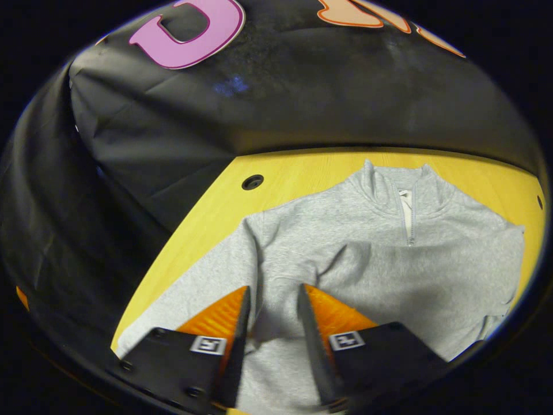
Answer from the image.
Say whether pixel <167, 94> sits closer to the lens than pixel <138, 222> does. Yes.
Which is at a greater distance from the camera, pixel <372, 119> or pixel <194, 280>? Pixel <372, 119> is farther.
Tell me if pixel <361, 285> is beyond 3.3 inches from the camera. Yes.
What's the distance to pixel <278, 291> from the camera position? 6.4 inches.
Depth reading at pixel <407, 285>? It's about 5.3 inches away.
